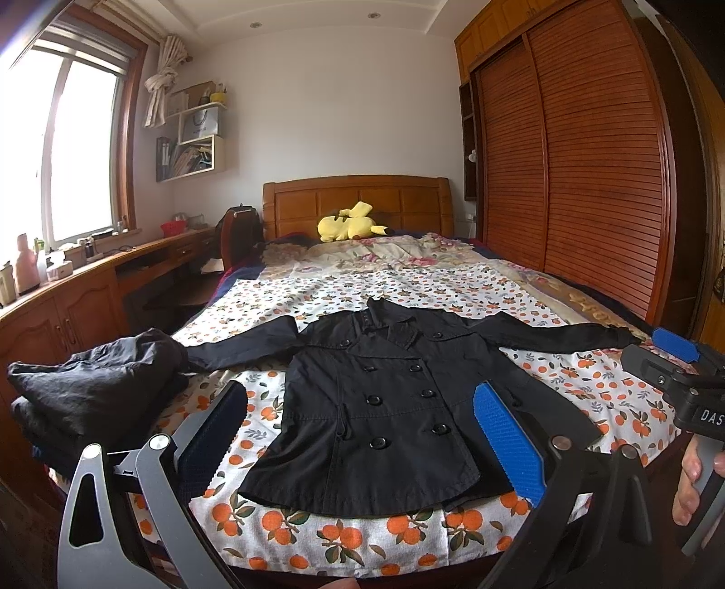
Query: From this vantage point, how far off is the spot at pixel (263, 441), in centimetres?
Result: 38 centimeters.
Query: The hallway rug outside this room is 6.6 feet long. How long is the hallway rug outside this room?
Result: The hallway rug is 6.6 feet long.
Query: What's the distance from my viewpoint to the carved wooden headboard at (393, 199), in centimetres?
Result: 206 centimeters.
Query: Quick one: the spot at pixel (249, 88) or the spot at pixel (496, 105), which is farther out from the camera?
Result: The spot at pixel (249, 88).
Query: What is the distance between the camera and the spot at pixel (205, 222), in centimetres?
Result: 206 centimeters.
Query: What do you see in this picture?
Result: A bedroom with a garment spread out on a bed with a fruit-patterned cover, a yellow plush toy near the headboard, wooden furniture along the sides, and grippers in the foreground.
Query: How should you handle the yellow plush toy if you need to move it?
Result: Grip its soft body gently and lift it without pulling on its ears or tail.
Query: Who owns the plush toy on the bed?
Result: I can't tell from the photo.
